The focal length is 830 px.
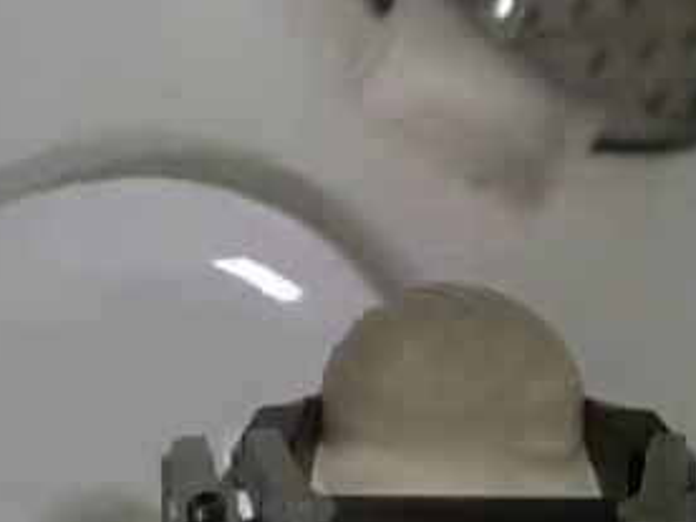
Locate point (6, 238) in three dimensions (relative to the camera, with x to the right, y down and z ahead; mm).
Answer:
(-184, -13, 461)

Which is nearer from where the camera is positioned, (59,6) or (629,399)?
(59,6)

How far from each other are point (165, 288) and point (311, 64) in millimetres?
156

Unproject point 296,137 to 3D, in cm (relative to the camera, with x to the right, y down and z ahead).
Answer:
(-3.0, -7.4, 49.3)

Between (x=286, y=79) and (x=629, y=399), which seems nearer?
(x=286, y=79)

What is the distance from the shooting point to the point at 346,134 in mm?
500

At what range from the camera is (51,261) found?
46.8cm

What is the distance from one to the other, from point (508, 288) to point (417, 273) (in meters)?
0.063

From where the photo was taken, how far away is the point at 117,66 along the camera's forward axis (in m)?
0.468

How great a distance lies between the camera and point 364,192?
506 mm

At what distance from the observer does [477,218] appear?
0.525 metres

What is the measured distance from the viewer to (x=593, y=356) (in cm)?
55.4

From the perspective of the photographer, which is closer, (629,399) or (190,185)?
(190,185)

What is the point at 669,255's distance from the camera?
55.9 centimetres

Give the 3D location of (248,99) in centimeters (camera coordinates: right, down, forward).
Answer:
(-5.7, -9.4, 48.5)

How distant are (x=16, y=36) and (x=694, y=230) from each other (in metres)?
0.446

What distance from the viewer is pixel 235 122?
1.590ft

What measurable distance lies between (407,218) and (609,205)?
0.142 meters

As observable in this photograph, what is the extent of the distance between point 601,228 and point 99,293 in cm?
31.9

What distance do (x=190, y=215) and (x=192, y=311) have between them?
0.056 m

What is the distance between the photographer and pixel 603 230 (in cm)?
54.5
